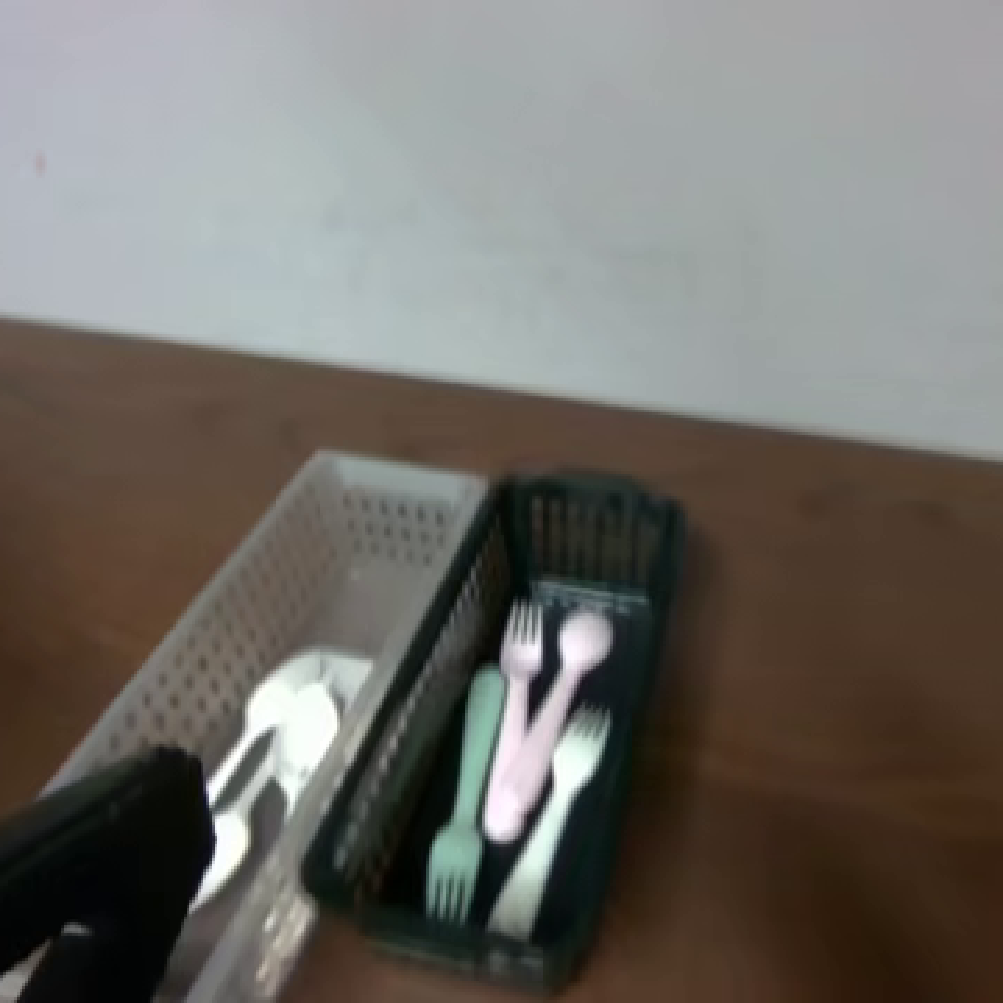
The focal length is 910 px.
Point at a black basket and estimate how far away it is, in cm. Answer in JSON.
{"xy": [572, 544], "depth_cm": 60.8}
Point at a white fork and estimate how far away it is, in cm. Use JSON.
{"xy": [586, 734], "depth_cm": 52.5}
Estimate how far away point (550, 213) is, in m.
0.69
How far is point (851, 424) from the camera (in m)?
0.76
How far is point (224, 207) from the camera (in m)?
0.76
